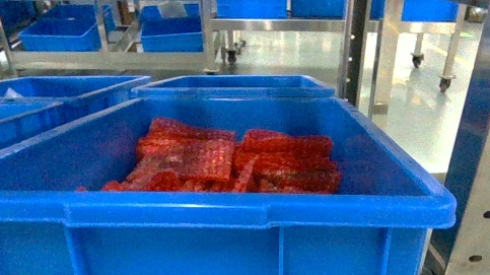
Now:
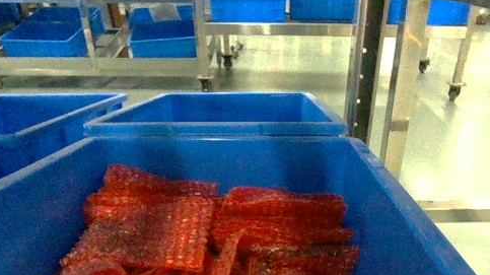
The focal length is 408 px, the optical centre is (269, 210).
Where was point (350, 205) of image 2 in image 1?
[336, 144]
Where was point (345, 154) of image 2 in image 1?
[333, 109]
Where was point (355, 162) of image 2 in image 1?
[341, 114]
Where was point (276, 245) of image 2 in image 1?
[280, 170]
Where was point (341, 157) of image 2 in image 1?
[330, 112]
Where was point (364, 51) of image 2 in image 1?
[352, 37]
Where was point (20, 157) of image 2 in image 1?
[81, 115]
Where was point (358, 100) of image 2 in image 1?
[347, 78]
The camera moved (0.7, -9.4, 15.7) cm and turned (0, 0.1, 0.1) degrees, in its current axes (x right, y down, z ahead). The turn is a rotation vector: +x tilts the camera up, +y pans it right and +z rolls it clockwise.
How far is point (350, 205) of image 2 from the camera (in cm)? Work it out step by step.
In image 1: (336, 144)
Lens distortion: small
Corrected for the turn = (336, 144) rotated by (0, -0.1, -0.1) degrees = (335, 144)
Shift in y = 144 − 205 = -61 px
Pixels from centre = 144 − 210 = -66 px
Depth = (focal length × move down − pixels from centre × move ahead) ÷ shift = (408 × (-9.4) − (-66) × 15.7) ÷ (-61) = (-3835.2 − (-1036.2)) ÷ (-61) = -2799 ÷ (-61) = 45.9 cm
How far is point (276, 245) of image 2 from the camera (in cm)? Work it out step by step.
In image 1: (280, 170)
Lens distortion: small
Corrected for the turn = (280, 170) rotated by (0, -0.1, -0.1) degrees = (279, 170)
Shift in y = 170 − 245 = -75 px
Pixels from centre = 170 − 210 = -40 px
Depth = (focal length × move down − pixels from centre × move ahead) ÷ shift = (408 × (-9.4) − (-40) × 15.7) ÷ (-75) = (-3835.2 − (-628)) ÷ (-75) = -3207.2 ÷ (-75) = 42.8 cm
